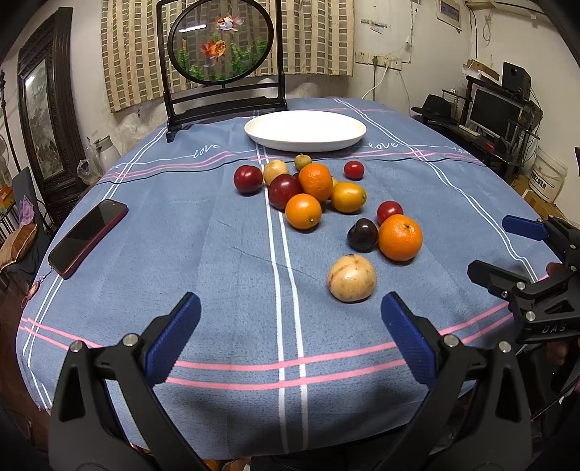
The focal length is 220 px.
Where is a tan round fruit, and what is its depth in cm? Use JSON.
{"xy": [351, 278], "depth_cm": 16.0}
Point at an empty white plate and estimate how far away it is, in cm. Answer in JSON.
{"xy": [304, 129], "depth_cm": 47.5}
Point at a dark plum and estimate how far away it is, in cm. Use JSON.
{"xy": [362, 234], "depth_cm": 20.0}
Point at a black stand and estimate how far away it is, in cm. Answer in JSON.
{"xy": [222, 43], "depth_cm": 43.3}
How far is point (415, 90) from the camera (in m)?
1.13
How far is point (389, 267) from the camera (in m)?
0.19
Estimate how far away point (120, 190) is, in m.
0.33
